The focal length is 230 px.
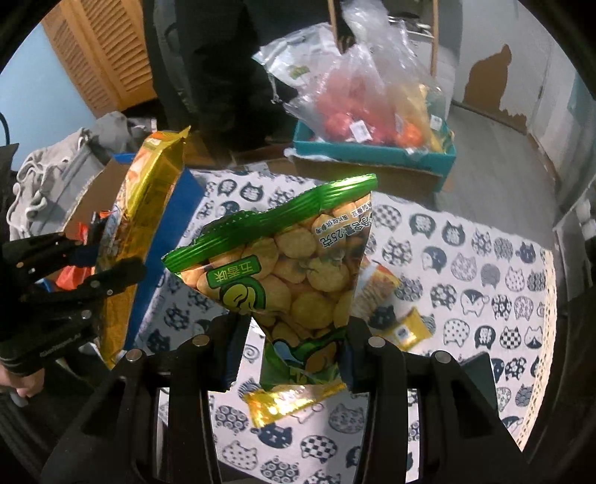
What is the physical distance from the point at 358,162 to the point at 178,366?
466 mm

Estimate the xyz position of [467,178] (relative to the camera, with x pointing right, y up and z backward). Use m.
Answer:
(0.776, 0.281, -0.765)

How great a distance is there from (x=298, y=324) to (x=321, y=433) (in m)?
0.217

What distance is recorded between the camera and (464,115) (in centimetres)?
97.2

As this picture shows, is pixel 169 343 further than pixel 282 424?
Yes

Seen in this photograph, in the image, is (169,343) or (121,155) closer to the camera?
(169,343)

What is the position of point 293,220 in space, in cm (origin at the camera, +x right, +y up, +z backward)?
(0.1, 0.7, -7.7)

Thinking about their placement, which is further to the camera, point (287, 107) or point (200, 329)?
point (287, 107)

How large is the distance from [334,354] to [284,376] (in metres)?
0.033

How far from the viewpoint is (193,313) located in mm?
279

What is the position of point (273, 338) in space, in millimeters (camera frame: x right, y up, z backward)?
(-7, -39, -87)

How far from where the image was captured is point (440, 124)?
1.215 feet

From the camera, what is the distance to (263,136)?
2.755ft

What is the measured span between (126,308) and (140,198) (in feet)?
0.320

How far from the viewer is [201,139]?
80.2 centimetres

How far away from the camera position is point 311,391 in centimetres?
20.1

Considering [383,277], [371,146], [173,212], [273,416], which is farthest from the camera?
[371,146]

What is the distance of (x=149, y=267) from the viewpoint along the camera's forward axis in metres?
0.300

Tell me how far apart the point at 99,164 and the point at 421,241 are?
2.962ft

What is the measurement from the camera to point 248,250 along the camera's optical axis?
7.9cm

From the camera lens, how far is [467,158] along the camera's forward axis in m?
0.817

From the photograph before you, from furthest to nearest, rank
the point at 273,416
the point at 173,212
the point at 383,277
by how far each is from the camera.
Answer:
the point at 173,212, the point at 383,277, the point at 273,416

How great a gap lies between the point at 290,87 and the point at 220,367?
1.844 feet
